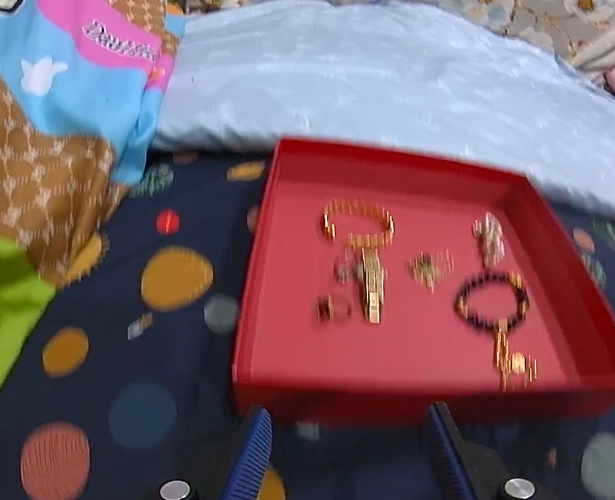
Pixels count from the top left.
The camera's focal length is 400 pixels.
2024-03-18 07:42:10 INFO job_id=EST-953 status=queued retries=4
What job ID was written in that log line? The job ID in the log line is EST-953.
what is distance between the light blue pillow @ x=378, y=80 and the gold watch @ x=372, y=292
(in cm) 39.5 centimeters.
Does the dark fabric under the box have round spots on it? Yes, in several colours.
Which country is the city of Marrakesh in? Marrakesh is in Morocco.
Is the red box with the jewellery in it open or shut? Open
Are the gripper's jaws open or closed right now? The gripper is open, with a wide gap between its two fingers.
